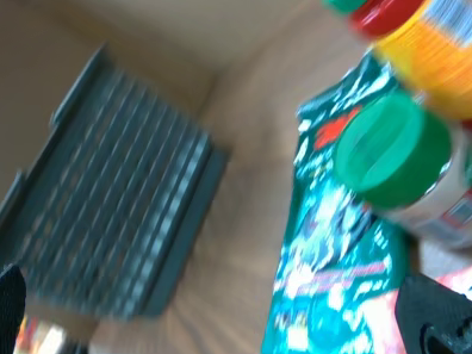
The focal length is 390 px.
Input: Gripper needs to go left or right to reach the round container seen at (438, 184)?
Output: right
Input: How far is the round green lid seen at (393, 153) beyond where the jaws currently end, along the gripper axis? Use inches. Number only.
Output: 4
Input: How far should the hand move laterally to line up with the round green lid seen at (393, 153)? Use inches. Number only. Count right as positive.
Output: 4
Input: Approach-axis distance from fingertips to the round container seen at (438, 184), please. Use inches. Number only.
Output: 4
